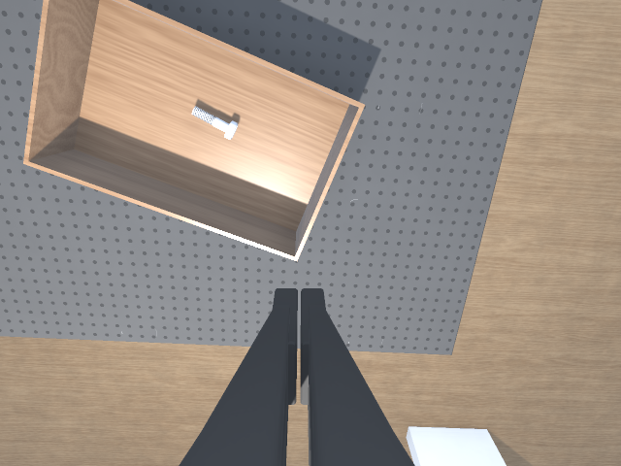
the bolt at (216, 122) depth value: 375 millimetres.
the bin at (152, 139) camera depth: 394 millimetres.
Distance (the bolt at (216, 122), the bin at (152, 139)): 77 millimetres.
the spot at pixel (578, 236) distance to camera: 1209 millimetres.
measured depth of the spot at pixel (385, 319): 488 millimetres.
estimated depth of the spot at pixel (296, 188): 417 millimetres.
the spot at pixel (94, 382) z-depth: 1398 millimetres.
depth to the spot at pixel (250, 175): 410 millimetres.
